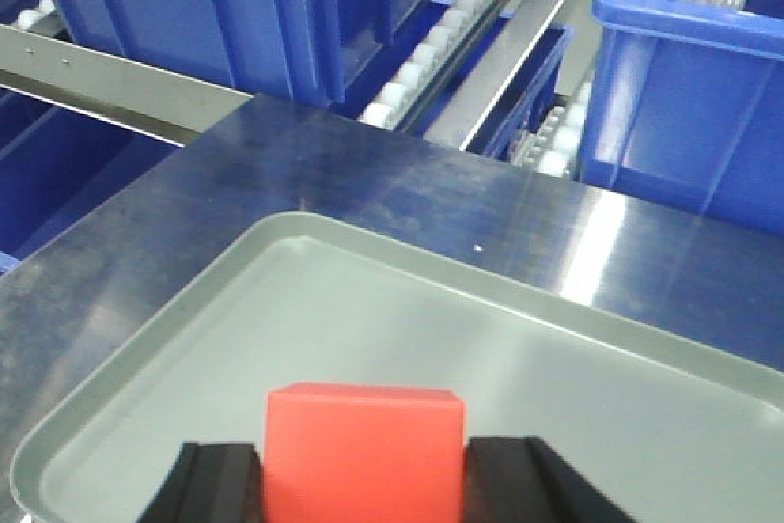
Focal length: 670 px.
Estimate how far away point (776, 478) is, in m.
0.313
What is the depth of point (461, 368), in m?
0.359
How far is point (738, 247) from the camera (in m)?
0.416
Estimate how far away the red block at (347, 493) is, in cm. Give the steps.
Actual span ≈ 3.1 cm
Endpoints: (263, 490), (461, 499)
Apparent span = √((461 − 263)² + (499 − 490)²) = 198 px
Depth = focal length × actual span / apparent span = 670 × 3.1 / 198 = 10.5 cm
